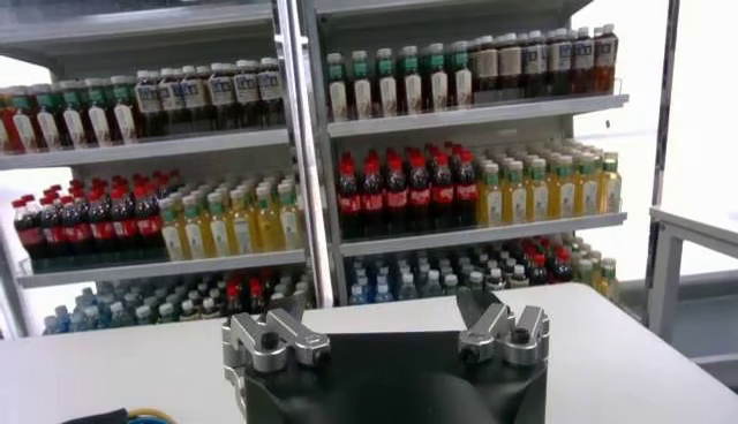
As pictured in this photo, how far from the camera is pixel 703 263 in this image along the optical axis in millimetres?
1958

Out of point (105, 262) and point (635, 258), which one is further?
point (635, 258)

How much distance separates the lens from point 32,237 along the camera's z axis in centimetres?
114.2

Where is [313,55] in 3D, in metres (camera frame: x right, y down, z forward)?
(-0.164, -0.437, 1.033)

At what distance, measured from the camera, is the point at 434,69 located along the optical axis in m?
1.108

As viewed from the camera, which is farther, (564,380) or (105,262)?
(105,262)

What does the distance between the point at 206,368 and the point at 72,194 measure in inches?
42.23

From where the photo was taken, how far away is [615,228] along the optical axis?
66.81 inches

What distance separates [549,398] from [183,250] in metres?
1.087

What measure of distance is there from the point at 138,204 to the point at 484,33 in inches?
50.15

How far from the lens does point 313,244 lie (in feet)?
3.403

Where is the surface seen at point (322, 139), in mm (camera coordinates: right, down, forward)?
(-147, -221, 1094)

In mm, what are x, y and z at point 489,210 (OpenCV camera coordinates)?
(351, -22, 1159)

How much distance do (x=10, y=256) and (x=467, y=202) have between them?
2127mm

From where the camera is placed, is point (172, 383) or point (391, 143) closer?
point (172, 383)

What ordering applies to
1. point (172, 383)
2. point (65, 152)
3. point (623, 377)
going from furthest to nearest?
point (65, 152) > point (172, 383) > point (623, 377)

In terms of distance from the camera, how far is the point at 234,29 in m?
1.168

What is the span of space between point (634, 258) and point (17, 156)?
236.7cm

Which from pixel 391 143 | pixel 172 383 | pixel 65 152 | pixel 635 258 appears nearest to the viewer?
pixel 172 383

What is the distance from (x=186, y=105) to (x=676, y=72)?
1.356 m

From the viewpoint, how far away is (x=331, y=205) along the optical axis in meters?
1.129

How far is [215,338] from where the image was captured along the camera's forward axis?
0.569 meters

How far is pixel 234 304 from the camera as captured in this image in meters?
1.198
